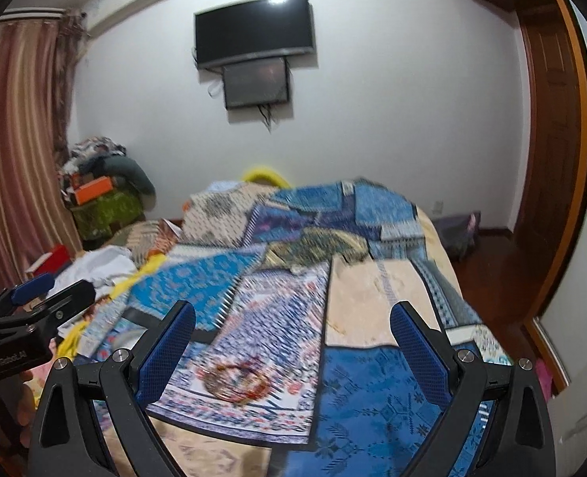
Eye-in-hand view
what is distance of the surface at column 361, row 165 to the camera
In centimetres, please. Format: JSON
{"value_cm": 147.2}
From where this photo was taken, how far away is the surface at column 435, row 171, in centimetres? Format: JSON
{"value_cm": 142.8}
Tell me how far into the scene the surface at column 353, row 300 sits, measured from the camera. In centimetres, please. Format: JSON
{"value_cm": 34.8}
